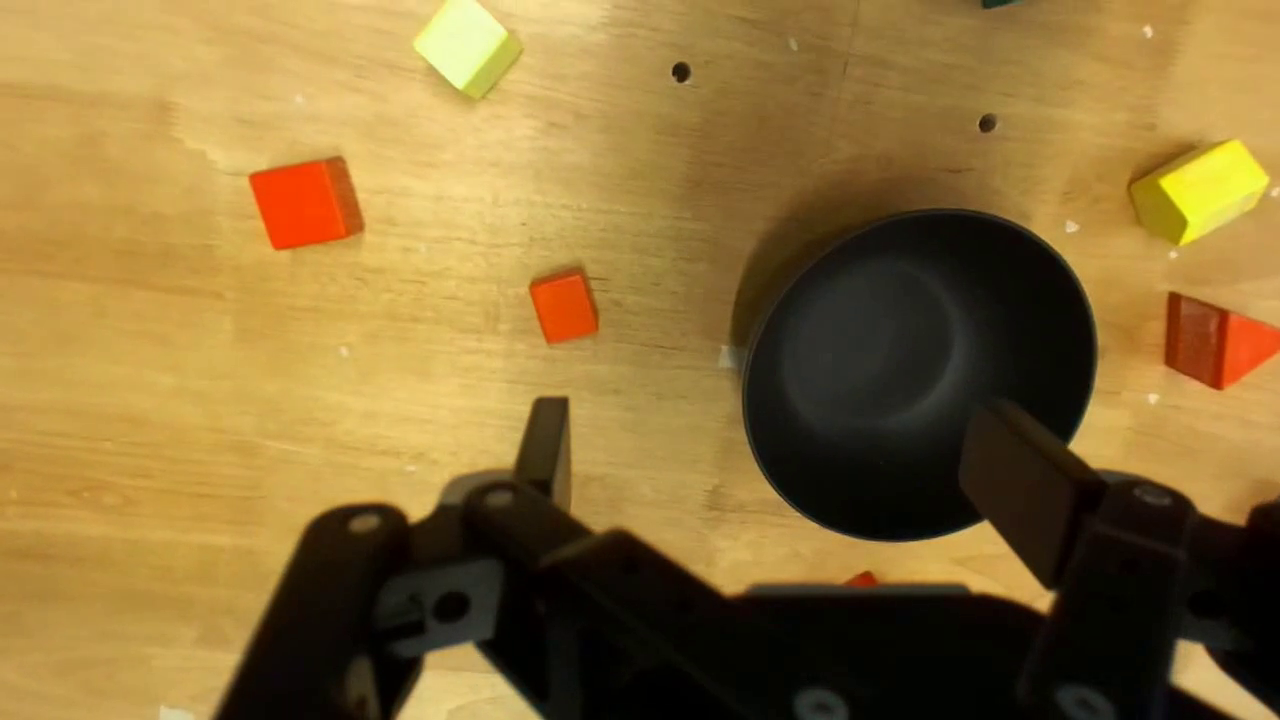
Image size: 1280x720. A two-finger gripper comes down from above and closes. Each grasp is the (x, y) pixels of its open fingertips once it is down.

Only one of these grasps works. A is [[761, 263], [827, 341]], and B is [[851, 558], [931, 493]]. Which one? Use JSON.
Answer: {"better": "A", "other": "finger_hits_object"}

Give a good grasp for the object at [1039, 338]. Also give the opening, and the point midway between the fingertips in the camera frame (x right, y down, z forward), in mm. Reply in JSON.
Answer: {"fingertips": [[777, 518], [857, 415]], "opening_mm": 72, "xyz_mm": [93, 56, 393]}

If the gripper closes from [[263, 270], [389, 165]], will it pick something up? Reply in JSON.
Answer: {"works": true}

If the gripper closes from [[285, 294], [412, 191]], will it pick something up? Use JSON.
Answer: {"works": false, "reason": "slips"}

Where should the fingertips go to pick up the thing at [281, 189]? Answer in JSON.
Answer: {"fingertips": [[255, 213], [373, 189]]}

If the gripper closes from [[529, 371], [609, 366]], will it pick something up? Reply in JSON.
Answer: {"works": false, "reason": "misses"}

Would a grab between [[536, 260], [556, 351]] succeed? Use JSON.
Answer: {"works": true}

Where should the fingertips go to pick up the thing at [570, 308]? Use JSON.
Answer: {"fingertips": [[520, 313], [612, 292]]}

